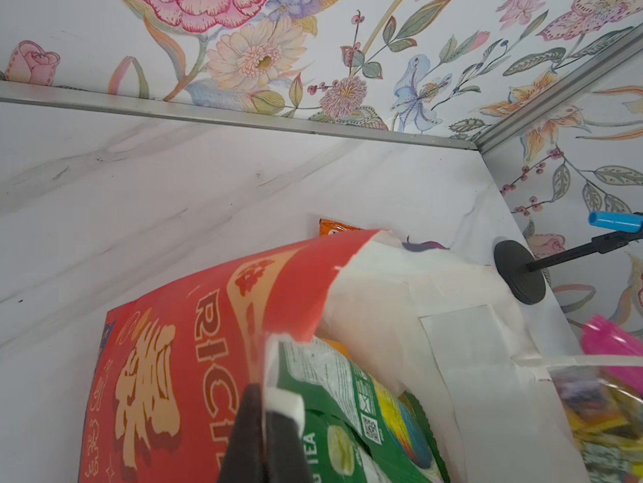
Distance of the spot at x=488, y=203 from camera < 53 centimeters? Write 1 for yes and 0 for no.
0
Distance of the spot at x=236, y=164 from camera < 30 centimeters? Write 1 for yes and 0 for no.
0
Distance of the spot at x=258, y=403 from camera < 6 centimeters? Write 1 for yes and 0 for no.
0
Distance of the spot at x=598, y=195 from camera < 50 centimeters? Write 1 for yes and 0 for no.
0
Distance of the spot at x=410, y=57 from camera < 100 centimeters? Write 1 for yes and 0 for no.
1
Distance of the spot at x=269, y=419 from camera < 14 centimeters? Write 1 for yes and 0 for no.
1
